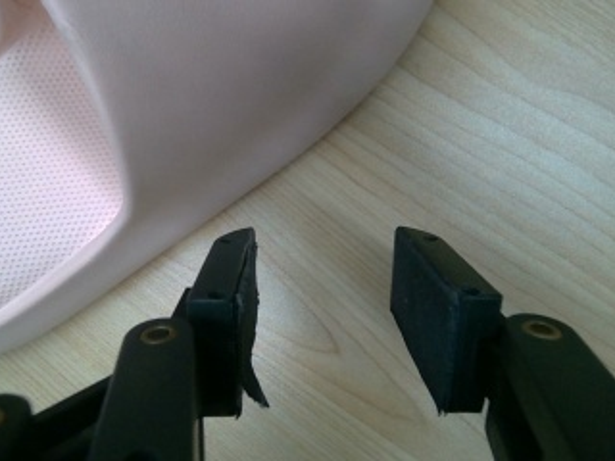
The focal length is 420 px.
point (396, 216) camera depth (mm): 155
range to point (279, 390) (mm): 157
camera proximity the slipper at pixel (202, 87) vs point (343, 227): slipper at pixel (202, 87)
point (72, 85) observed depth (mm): 137
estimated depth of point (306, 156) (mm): 158
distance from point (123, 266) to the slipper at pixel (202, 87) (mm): 74
